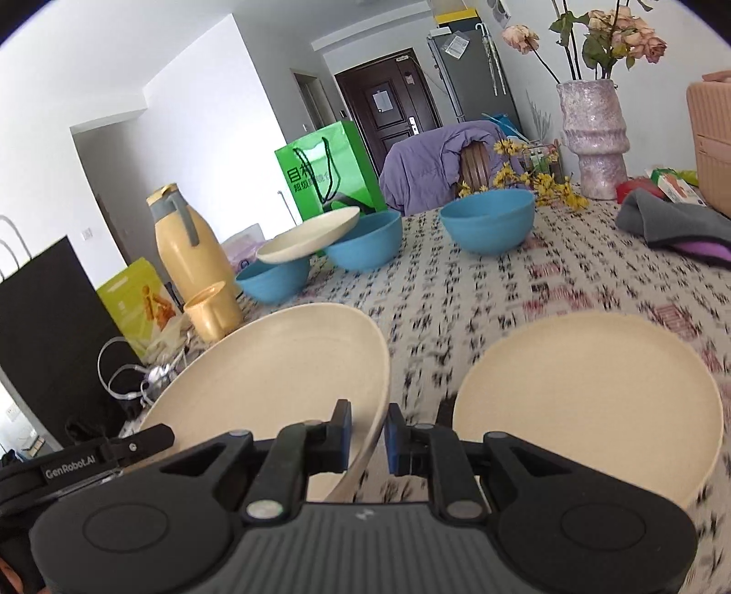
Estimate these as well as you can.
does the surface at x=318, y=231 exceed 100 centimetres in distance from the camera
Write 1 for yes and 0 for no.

0

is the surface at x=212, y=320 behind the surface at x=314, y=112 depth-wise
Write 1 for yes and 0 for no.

0

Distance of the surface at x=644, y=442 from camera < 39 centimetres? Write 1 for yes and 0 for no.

1

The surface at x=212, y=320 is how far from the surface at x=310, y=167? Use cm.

36.8 centimetres.

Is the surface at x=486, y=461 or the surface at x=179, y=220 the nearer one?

The surface at x=486, y=461.

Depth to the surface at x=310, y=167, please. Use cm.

63.5 centimetres.

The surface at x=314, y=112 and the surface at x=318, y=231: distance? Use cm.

351.1 centimetres.

